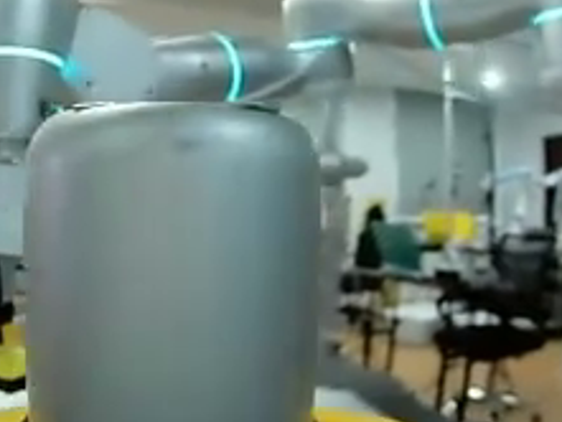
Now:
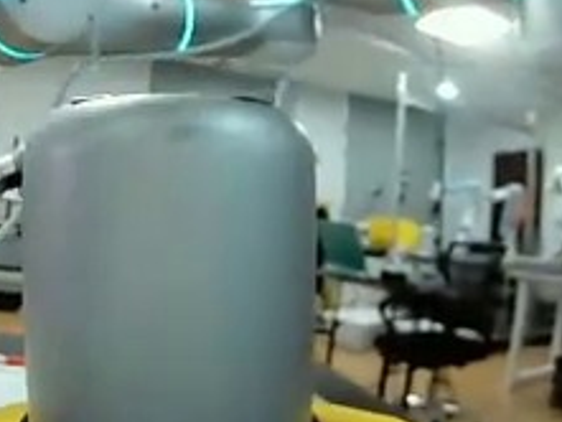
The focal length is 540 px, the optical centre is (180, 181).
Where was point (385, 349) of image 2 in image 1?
[443, 344]
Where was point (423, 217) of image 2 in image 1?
[476, 208]
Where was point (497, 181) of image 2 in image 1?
[548, 166]
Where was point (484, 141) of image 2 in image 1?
[532, 126]
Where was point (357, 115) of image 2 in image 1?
[404, 110]
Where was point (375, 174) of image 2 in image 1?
[426, 167]
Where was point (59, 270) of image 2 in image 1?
moved
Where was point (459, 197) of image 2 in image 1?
[510, 185]
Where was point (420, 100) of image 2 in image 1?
[464, 91]
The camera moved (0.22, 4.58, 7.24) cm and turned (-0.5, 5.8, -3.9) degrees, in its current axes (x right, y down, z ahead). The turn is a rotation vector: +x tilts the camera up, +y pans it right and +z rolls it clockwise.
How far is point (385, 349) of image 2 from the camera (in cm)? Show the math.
In image 1: (443, 344)
Lens distortion: too large to triangulate
Depth by eye ≈ 212.5 cm
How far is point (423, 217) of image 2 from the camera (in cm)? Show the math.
In image 1: (476, 208)
Lens distortion: too large to triangulate
Depth by eye ≈ 480.4 cm
